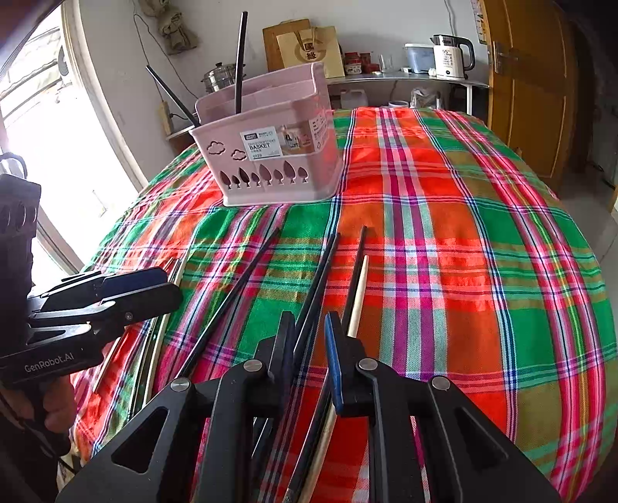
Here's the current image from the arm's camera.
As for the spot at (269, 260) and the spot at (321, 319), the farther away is the spot at (269, 260).
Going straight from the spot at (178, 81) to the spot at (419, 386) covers 191cm.
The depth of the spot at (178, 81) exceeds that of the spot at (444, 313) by 99cm.
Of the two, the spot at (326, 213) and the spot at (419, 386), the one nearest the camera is the spot at (419, 386).
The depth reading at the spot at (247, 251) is 22cm.
